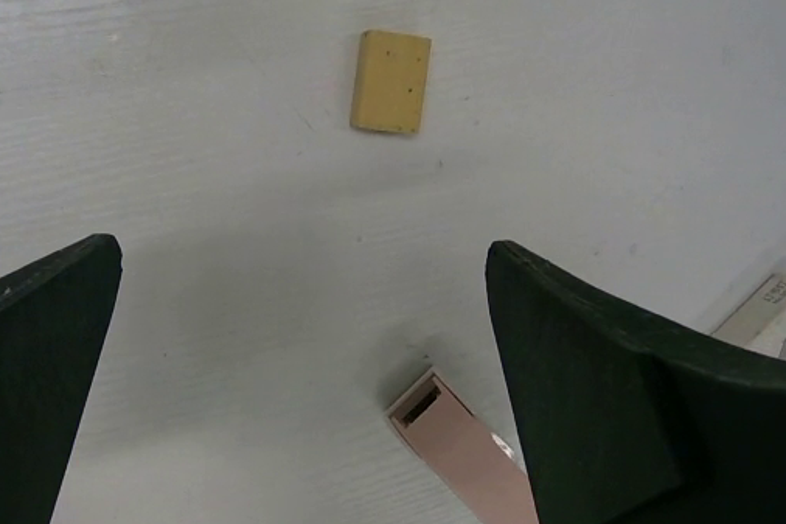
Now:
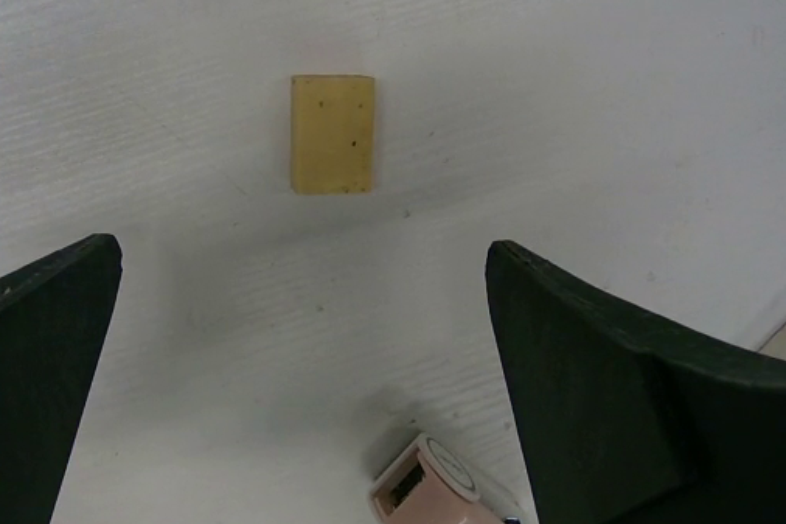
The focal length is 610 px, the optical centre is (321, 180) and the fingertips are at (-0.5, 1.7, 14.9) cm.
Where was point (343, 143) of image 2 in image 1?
[401, 89]
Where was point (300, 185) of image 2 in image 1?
[361, 120]
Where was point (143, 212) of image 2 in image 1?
[224, 133]
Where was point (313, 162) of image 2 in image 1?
[375, 101]
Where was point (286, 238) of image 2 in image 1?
[340, 170]
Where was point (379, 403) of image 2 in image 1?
[399, 336]
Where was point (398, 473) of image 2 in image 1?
[414, 397]
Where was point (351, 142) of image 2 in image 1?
[408, 89]
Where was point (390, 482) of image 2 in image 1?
[407, 405]
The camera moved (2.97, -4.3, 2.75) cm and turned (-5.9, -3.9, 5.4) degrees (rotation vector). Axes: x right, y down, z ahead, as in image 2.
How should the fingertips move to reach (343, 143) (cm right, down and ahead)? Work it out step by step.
In image 1: (401, 89)
Lens distortion: small
With the camera's turn undone = (401, 89) rotated by (5.9, 3.9, -5.4) degrees = (434, 13)
Parallax in y = 13 − 143 = -130 px
Pixels from centre = 13 − 180 = -167 px
Depth = (focal length × move down − pixels from centre × move ahead) / parallax = (610 × (-4.3) − (-167) × 2.75) / (-130) = (-2623 − (-459.25)) / (-130) = -2163.75 / (-130) = 16.6 cm
Right of the camera = (x − centre x) × depth / focal length = (343 − 321) × 16.6 / 610 = 0.6 cm
Down from the camera = (y − centre y) × depth / focal length = (143 − 180) × 16.6 / 610 = -1.0 cm
From the fingertips = (right, down, depth) − fingertips = (0.6, -1.0, 16.6) − (-0.5, 1.7, 14.9) = (1.1, -2.7, 1.7) cm
If I closed now, would that point be between the fingertips? no
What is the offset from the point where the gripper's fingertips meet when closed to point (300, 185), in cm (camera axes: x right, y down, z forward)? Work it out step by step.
In image 1: (361, 120)
Lens distortion: small
With the camera's turn undone = (361, 120) rotated by (5.9, 3.9, -5.4) degrees = (395, 50)
Parallax in y = 50 − 185 = -135 px
Pixels from centre = 50 − 180 = -130 px
Depth = (focal length × move down − pixels from centre × move ahead) / parallax = (610 × (-4.3) − (-130) × 2.75) / (-135) = (-2623 − (-357.5)) / (-135) = -2265.5 / (-135) = 16.8 cm
Right of the camera = (x − centre x) × depth / focal length = (300 − 321) × 16.8 / 610 = -0.6 cm
Down from the camera = (y − centre y) × depth / focal length = (185 − 180) × 16.8 / 610 = 0.1 cm
From the fingertips = (right, down, depth) − fingertips = (-0.6, 0.1, 16.8) − (-0.5, 1.7, 14.9) = (-0.1, -1.6, 1.9) cm
If I closed now, would that point be between the fingertips? no
